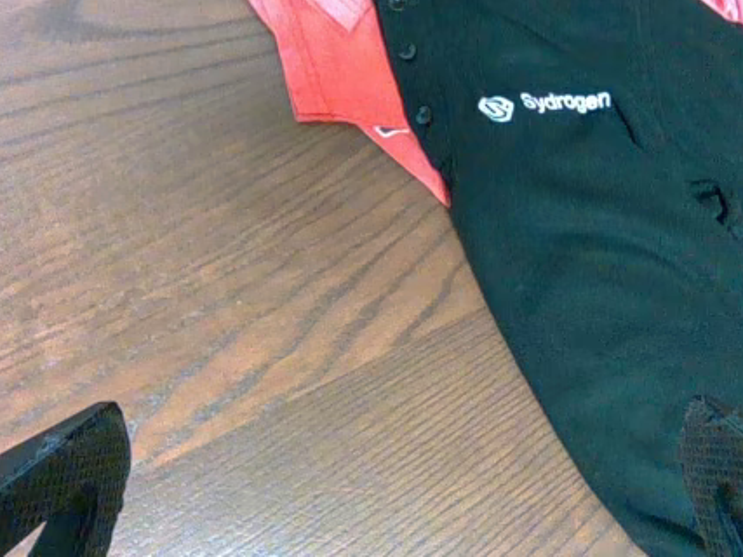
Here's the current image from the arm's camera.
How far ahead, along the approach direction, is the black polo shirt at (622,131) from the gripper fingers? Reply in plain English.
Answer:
For the fingertips to be even with the black polo shirt at (622,131), the arm must advance 0.28 m.
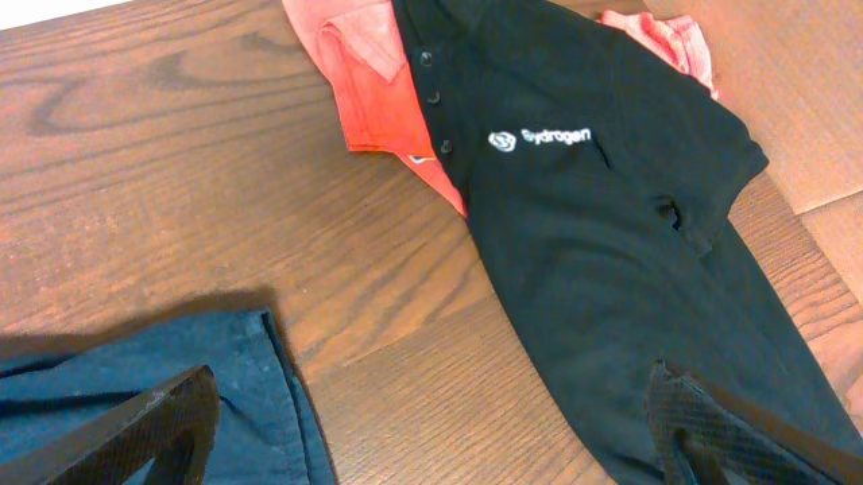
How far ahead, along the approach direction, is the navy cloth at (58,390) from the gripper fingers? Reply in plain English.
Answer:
For the fingertips to be even with the navy cloth at (58,390), the arm must advance 0.12 m.
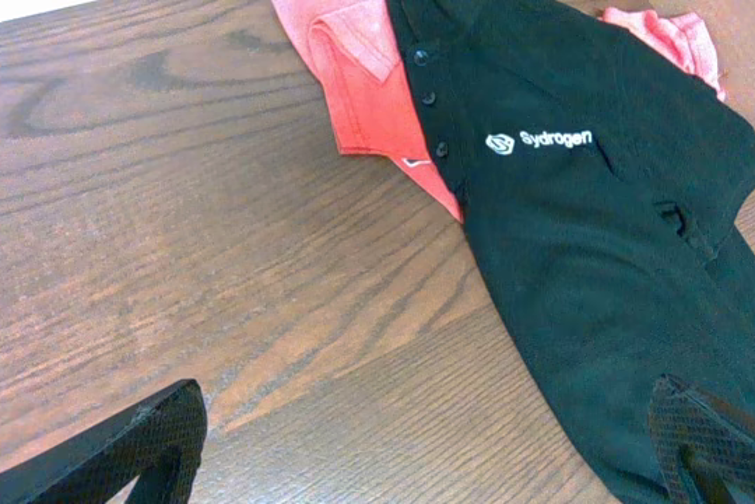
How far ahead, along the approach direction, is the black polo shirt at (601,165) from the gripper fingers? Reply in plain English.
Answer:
For the fingertips to be even with the black polo shirt at (601,165), the arm must advance 0.28 m.
